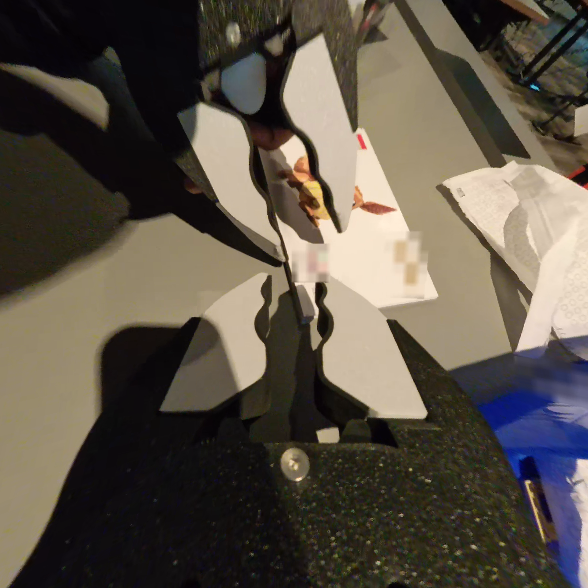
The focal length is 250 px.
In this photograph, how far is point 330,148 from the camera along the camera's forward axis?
0.13 metres

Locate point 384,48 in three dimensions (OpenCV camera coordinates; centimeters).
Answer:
(13.7, -37.4, 37.5)

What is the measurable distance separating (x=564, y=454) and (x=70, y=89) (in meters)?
0.34

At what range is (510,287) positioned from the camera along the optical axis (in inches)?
10.04

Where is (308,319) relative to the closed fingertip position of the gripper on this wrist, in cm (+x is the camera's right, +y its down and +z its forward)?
(1.0, 2.7, 2.3)

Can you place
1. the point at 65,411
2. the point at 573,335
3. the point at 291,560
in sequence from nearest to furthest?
1. the point at 291,560
2. the point at 65,411
3. the point at 573,335

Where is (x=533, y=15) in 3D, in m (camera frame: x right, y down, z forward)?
(1.581, -1.839, 1.629)

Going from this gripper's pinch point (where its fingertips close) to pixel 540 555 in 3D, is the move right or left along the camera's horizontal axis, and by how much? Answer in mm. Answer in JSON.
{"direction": "right", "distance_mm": 43}

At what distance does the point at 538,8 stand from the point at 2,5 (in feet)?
9.79

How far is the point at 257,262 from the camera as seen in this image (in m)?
0.17

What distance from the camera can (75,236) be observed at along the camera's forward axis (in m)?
0.14

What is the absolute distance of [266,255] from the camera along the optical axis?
17.8 cm

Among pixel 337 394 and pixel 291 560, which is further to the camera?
pixel 337 394

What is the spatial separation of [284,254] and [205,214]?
0.06m

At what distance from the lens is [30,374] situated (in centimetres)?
11.4

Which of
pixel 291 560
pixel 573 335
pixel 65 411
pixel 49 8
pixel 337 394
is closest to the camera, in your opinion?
pixel 291 560

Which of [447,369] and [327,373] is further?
[447,369]

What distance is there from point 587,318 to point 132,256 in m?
0.39

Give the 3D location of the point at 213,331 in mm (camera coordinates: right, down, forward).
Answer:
(-28, 13, 87)

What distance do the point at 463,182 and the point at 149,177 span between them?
1.046 feet

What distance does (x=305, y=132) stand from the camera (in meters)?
0.12

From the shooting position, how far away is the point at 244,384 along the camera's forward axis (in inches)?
2.73

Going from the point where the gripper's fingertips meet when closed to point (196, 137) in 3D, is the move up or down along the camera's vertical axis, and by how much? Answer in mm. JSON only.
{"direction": "up", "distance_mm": 64}

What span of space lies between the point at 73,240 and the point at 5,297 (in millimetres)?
41

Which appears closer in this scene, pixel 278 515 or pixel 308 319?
pixel 278 515

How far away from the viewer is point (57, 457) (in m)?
0.11

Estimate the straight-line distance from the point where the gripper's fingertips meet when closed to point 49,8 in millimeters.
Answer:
218
